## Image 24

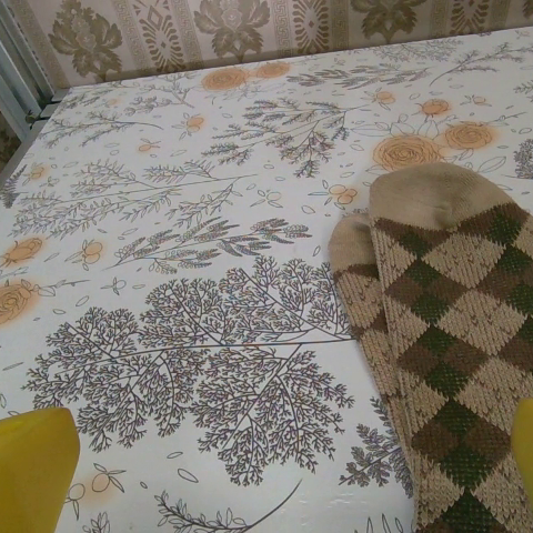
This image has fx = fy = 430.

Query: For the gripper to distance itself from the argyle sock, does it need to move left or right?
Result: Left.
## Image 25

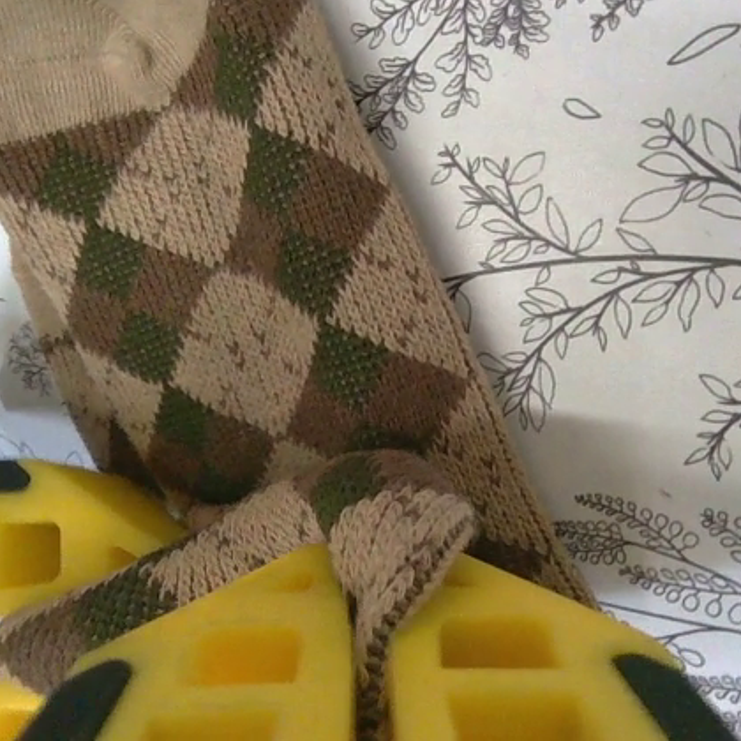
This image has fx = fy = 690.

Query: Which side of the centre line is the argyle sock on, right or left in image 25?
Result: Left.
